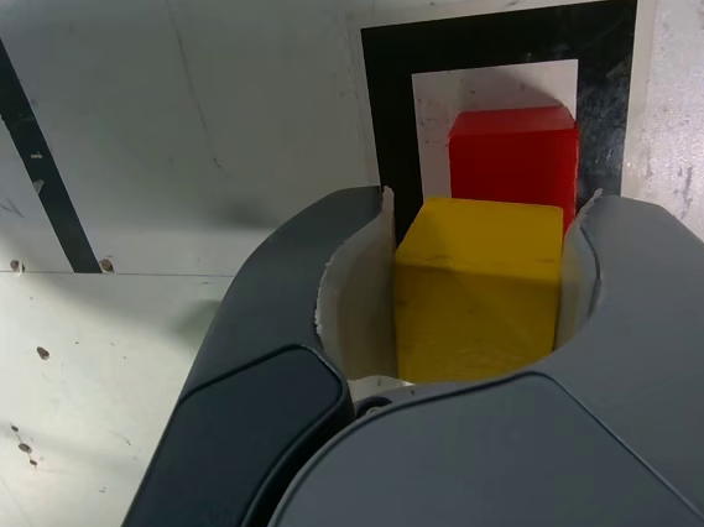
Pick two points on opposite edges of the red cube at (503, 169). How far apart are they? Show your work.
True size ≈ 4.0 cm
Opposite edges: (449, 169), (577, 169)
Apparent size = 577 − 449 = 128 px
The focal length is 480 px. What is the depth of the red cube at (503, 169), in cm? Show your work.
Depth = focal length × true size ÷ apparent size = 480 × 4.0 ÷ 128 = 15.0 cm
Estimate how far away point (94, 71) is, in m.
0.217
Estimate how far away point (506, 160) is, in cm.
15.5
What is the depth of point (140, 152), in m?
0.231
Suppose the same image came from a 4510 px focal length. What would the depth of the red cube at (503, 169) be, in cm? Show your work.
Depth = focal length × true size ÷ apparent size = 4510 × 4.0 ÷ 128 = 140.9 cm
